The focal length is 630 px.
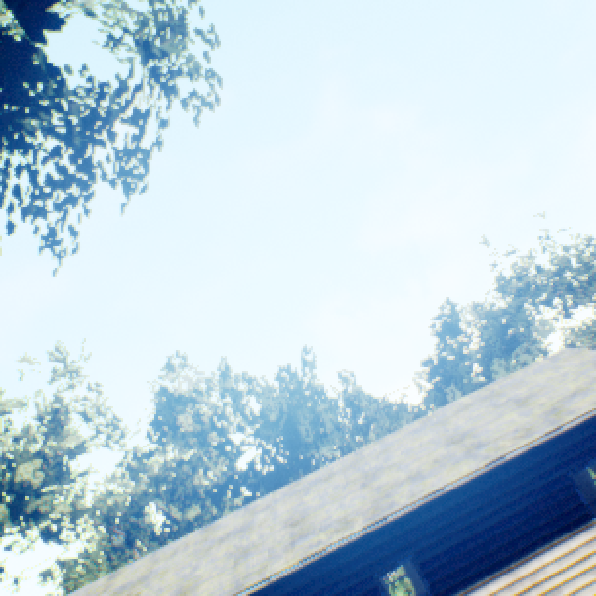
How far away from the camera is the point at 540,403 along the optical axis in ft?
52.9

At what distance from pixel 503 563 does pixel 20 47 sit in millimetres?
13746

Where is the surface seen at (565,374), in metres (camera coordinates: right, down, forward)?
(7.60, 2.09, 17.63)

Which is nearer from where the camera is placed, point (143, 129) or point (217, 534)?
point (143, 129)

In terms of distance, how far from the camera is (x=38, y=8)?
22.0ft

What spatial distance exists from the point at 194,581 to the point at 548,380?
10.8 metres

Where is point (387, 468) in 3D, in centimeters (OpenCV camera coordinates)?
(243, 442, 1702)

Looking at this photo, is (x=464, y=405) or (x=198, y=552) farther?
(x=464, y=405)

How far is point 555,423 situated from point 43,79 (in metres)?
12.5

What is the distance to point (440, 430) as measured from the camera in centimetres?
1809

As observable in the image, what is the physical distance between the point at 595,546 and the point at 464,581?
3024mm

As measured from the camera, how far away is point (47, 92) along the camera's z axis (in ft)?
41.2

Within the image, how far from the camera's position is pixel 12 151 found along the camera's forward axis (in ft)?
41.4

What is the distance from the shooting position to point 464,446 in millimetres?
15692

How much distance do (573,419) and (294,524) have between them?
23.6 feet

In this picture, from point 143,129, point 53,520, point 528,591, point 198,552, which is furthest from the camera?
point 53,520

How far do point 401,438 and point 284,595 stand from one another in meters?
6.26

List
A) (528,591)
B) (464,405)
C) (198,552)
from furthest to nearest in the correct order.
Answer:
(464,405), (198,552), (528,591)

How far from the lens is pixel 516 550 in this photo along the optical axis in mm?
14372

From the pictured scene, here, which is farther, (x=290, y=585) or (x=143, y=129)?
(x=290, y=585)

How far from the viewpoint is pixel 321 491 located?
1788 cm

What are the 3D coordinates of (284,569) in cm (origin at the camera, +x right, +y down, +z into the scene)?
(-24, 556, 1364)

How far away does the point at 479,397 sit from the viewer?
64.6 feet
